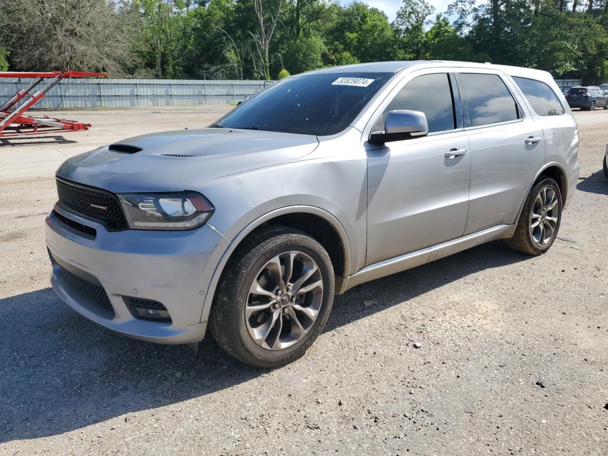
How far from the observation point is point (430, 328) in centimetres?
385

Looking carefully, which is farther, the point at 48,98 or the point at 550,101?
the point at 48,98

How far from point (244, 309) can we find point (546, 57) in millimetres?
62353

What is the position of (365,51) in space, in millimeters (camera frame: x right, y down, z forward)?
(8129, -23238, 71474)

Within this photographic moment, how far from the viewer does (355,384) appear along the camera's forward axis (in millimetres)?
3141

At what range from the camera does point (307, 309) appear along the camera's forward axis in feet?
10.9

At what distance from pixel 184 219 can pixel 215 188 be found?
0.75ft

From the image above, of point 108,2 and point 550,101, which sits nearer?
point 550,101

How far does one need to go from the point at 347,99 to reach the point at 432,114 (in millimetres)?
715

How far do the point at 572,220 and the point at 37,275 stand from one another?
6298 millimetres

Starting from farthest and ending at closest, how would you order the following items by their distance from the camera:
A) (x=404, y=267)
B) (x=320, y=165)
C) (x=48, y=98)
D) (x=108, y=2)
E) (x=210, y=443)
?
(x=108, y=2) → (x=48, y=98) → (x=404, y=267) → (x=320, y=165) → (x=210, y=443)

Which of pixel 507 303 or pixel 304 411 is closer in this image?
pixel 304 411

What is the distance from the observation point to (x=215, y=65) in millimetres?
60346

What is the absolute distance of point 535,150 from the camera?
4985 mm

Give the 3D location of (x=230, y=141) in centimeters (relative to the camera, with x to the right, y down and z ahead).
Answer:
(-46, -53, 339)

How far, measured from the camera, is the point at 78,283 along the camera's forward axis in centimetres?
326

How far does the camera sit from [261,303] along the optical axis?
313 centimetres

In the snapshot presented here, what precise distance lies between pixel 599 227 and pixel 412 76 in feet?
13.3

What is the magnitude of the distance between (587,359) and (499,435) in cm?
114

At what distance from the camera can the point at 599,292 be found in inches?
180

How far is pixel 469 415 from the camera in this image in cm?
285

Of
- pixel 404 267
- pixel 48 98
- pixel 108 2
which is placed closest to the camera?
pixel 404 267

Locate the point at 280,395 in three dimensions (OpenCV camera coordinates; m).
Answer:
(-0.13, 0.93, 3.03)
